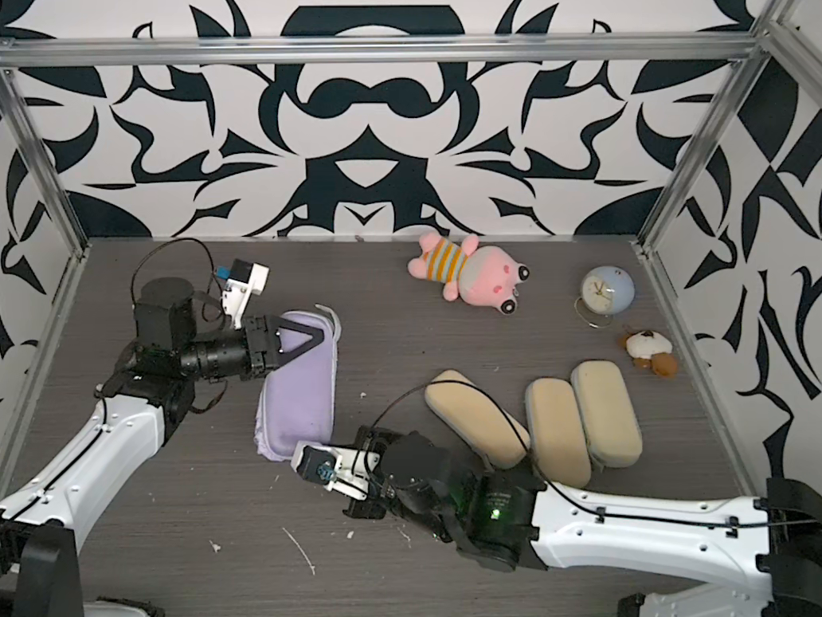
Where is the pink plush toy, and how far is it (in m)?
(478, 274), 1.094 m
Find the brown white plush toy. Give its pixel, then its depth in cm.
(650, 349), 103.6 cm
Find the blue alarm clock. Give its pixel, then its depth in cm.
(608, 291), 105.1 cm
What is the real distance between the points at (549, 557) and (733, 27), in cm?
87.4
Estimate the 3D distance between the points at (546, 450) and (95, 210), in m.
0.942
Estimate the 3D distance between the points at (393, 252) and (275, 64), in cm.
44.5
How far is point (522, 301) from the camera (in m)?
1.110
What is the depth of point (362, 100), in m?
1.036
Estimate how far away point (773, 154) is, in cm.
92.5
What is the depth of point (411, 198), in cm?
120.5
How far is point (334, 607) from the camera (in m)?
0.800
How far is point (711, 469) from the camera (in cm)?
93.1
